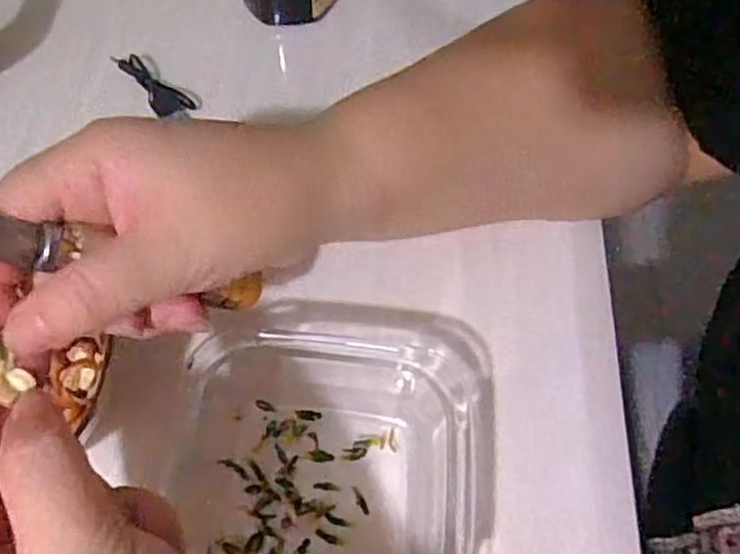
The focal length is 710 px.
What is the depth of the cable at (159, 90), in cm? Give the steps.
Edge pixels: (111, 58), (188, 115)
Real size ≈ 5.8 cm
Size in pixels = √((188 − 111)² + (115 − 58)²) = 96 px
Distance = focal length × real size / size in pixels = 710 × 5.8 / 96 = 42.9 cm
